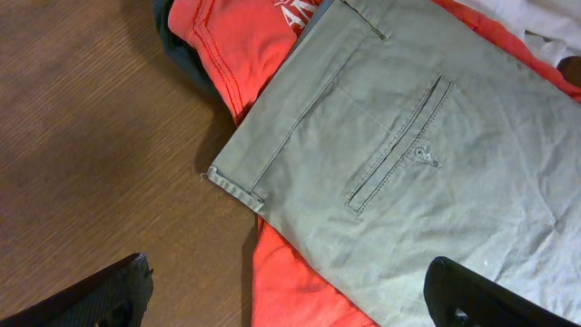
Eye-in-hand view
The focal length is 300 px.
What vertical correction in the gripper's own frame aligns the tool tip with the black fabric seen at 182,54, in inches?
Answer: Up: 2.1 in
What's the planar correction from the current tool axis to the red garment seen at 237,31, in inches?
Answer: Left: 1.5 in and up: 2.7 in
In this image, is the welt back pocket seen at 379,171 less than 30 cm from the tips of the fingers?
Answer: Yes
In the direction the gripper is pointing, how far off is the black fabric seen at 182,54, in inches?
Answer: 6.1 in
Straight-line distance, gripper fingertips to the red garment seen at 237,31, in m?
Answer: 0.179 m
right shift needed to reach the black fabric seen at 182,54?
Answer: No
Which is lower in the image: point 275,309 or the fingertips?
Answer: Point 275,309
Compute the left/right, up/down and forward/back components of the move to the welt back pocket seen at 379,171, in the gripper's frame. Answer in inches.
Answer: Right: 2.9 in, down: 1.3 in and forward: 5.6 in
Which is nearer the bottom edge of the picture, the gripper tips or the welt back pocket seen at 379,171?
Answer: The gripper tips
